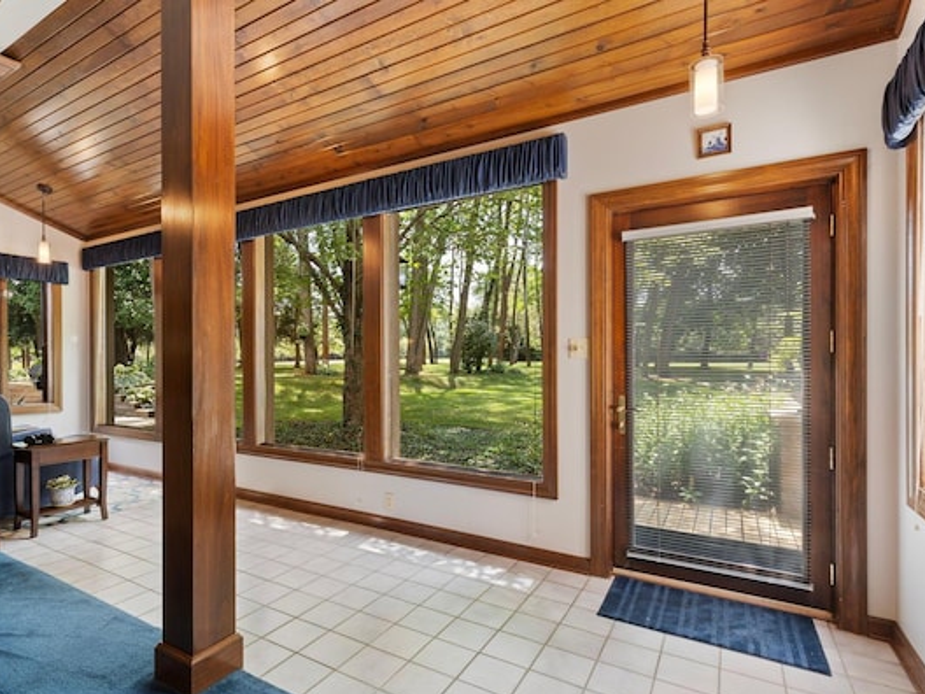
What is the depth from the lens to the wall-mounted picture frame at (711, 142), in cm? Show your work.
Opposite edges: (714, 123), (714, 156)
True size parallel to the image plane ≈ 16.7 cm
Size in pixels = 156 − 123 = 33 px
Focal length ≈ 540 px
Distance = focal length × true size / size in pixels = 540 × 16.7 / 33 = 273.3 cm
